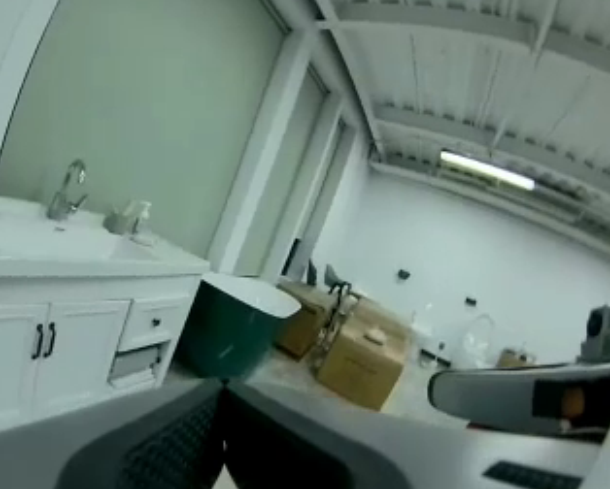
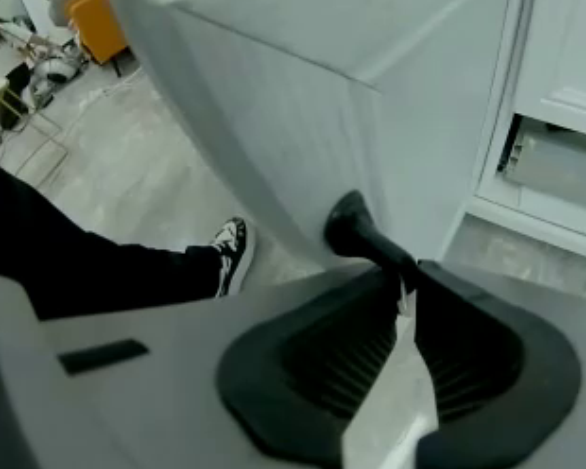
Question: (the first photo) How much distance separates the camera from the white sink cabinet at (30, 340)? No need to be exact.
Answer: About 55 cm from the camera.

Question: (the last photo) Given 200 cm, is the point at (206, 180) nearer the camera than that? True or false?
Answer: true

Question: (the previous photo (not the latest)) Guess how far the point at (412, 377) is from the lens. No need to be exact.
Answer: It's 353 cm away.

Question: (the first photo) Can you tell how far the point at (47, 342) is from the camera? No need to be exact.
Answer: It's roughly 60 cm from the lens.

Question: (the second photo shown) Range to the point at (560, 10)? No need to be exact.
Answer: That's 11 cm.

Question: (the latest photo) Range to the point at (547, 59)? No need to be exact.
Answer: Depth: 15 cm.

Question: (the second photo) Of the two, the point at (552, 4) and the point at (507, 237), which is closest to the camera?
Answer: The point at (552, 4), it seems.

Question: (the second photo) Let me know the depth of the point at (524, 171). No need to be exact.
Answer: That's 32 cm.

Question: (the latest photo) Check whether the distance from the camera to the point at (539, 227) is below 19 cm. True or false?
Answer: false

